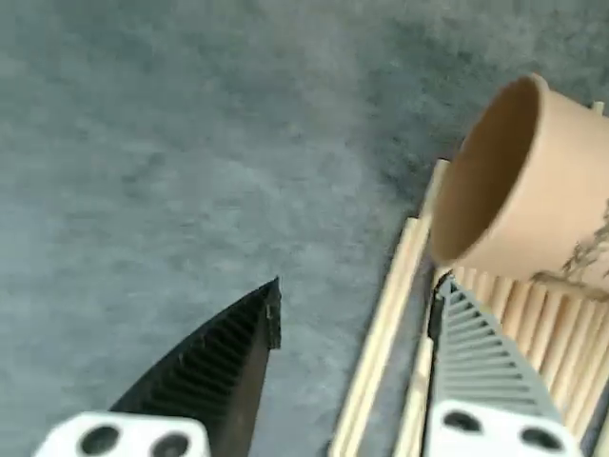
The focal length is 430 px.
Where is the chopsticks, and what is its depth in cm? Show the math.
Pixel: (381, 333)
Endpoints: (377, 305), (403, 313)
Apparent size = √((403 - 377)² + (313 - 305)²) = 27 px
Physical size ≈ 1.2 cm
Distance from the camera = focal length · physical size / apparent size = 430 · 1.2 / 27 = 19.1 cm
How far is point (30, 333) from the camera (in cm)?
19.9
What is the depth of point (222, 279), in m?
0.195
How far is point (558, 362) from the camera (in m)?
0.193
